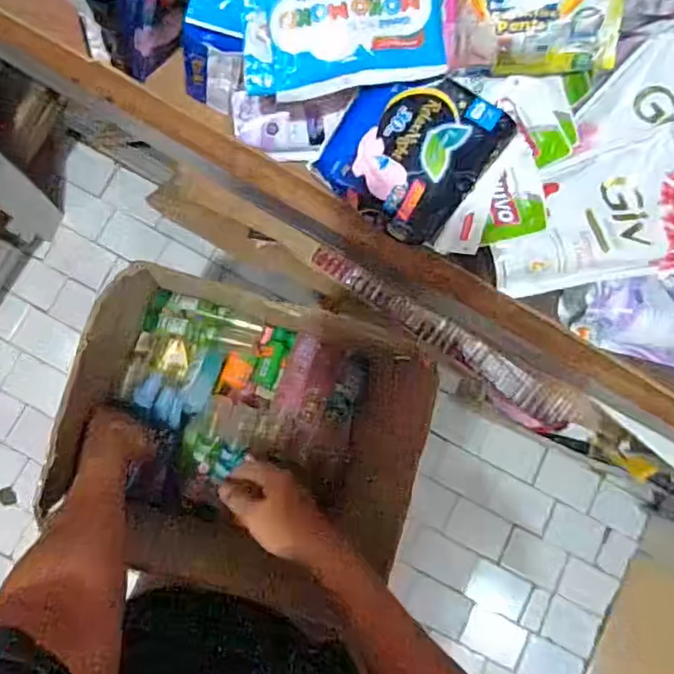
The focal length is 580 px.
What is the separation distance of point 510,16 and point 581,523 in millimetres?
1258

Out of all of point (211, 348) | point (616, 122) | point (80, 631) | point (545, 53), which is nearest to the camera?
point (80, 631)

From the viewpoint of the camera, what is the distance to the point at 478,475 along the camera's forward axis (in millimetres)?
1424

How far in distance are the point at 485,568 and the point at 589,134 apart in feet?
3.75

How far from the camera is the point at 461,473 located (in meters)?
1.42

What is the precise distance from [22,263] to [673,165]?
3.885 feet

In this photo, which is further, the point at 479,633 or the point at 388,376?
the point at 479,633

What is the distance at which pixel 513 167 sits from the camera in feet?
1.79

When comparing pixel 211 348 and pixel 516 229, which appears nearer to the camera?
pixel 516 229

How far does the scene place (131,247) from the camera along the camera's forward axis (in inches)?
51.31

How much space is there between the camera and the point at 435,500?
4.685 feet

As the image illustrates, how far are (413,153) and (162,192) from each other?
2.161ft

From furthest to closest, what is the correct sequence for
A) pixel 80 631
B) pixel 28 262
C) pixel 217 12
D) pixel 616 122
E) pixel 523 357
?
1. pixel 28 262
2. pixel 523 357
3. pixel 616 122
4. pixel 217 12
5. pixel 80 631

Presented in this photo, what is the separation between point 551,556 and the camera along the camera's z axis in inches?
57.47

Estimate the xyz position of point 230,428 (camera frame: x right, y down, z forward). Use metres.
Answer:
(-0.145, 0.119, 0.774)

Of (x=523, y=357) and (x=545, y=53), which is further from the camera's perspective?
(x=523, y=357)

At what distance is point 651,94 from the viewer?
0.56 m

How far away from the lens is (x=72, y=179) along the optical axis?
1.24 m

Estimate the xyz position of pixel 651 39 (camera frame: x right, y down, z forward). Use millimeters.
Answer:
(282, -272, 540)

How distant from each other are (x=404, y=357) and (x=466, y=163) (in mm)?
357

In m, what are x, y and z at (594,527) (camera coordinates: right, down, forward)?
(0.580, 0.427, 1.478)

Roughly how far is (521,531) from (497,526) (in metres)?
0.05

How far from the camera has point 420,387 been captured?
79.6cm
